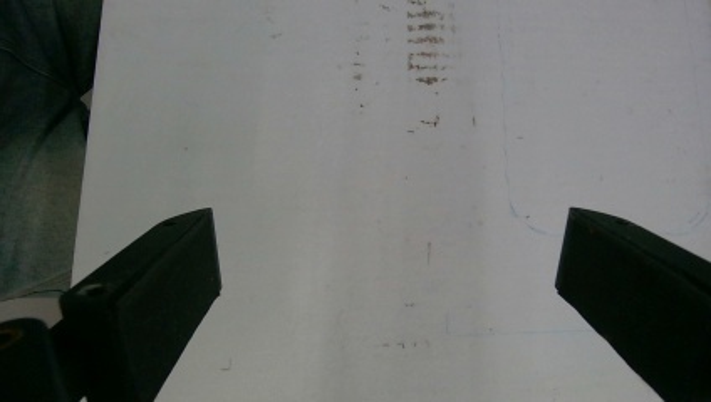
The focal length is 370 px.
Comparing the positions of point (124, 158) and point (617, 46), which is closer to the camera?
point (124, 158)

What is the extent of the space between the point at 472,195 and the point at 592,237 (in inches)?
7.62

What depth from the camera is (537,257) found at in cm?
27.4

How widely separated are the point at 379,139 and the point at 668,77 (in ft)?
0.852

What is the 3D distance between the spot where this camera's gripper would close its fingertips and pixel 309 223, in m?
0.150

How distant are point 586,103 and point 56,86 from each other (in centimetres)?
52.6

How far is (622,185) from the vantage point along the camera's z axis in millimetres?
291

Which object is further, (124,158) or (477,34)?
(477,34)

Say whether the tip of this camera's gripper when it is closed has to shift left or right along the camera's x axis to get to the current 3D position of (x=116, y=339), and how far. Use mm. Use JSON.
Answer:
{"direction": "left", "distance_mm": 47}

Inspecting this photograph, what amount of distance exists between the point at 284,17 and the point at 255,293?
0.669 ft

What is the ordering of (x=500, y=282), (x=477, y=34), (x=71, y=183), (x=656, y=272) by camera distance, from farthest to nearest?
(x=71, y=183), (x=477, y=34), (x=500, y=282), (x=656, y=272)

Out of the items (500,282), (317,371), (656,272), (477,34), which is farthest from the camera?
(477,34)

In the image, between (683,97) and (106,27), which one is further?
(683,97)

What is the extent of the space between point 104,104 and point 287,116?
12.5 centimetres

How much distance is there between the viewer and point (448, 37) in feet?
0.947

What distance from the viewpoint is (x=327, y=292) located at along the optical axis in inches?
9.92

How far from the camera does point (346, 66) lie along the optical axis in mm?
275

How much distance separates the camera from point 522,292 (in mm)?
269

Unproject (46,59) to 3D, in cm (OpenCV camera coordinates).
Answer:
(-33.0, -15.1, 38.7)

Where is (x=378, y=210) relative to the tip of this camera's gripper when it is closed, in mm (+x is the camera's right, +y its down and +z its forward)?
(8, 1, 151)

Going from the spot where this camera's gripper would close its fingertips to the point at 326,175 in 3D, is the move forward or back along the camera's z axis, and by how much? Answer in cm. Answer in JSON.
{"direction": "forward", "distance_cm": 15.0}

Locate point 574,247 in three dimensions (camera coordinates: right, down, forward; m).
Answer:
(0.055, 0.012, 0.090)

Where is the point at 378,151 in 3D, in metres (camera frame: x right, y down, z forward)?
(0.017, -0.036, 0.270)

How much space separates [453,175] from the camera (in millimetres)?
274

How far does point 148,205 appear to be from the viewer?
245mm

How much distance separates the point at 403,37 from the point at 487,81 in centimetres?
7.5

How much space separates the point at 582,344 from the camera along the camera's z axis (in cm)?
26.9
